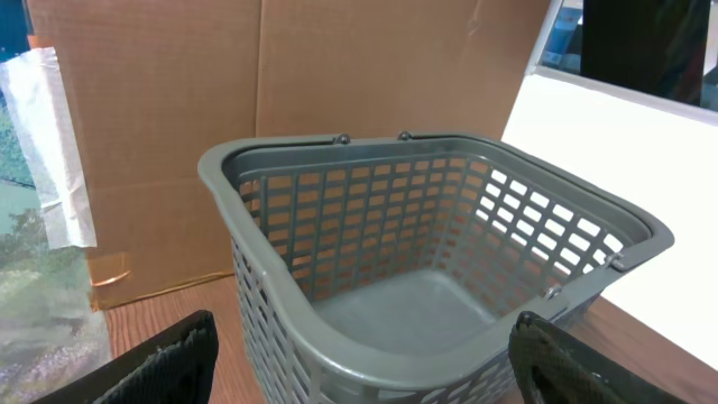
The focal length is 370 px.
[request] Let me know the depth of the point at (445, 254). Use metres. Roughly is fine.
[reply] 0.62 metres.
[request] How much distance separates the camera from the point at (144, 220), in metres? Roughly is fine.
[reply] 0.46 metres.
[request] hey which is further back, the point at (603, 122) or the point at (329, 191)
[reply] The point at (603, 122).
[request] Check which of the point at (370, 38) and the point at (320, 172) is farther from the camera.
[reply] The point at (370, 38).
[request] How far does the camera sit from the point at (251, 127), in metres? Roughly is fine.
[reply] 0.48 metres.
[request] Tell me the distance between the point at (251, 127) and the point at (329, 191). Use metres. Roughly is fine.
[reply] 0.14 metres.
[request] Next, the distance between the point at (445, 254) and the point at (144, 220). Use metres. Roughly is fine.
[reply] 0.45 metres.
[request] In three-dimensional space, how far apart are the point at (370, 38) and the point at (603, 122), in metres? Roughly is fine.
[reply] 0.49 metres.
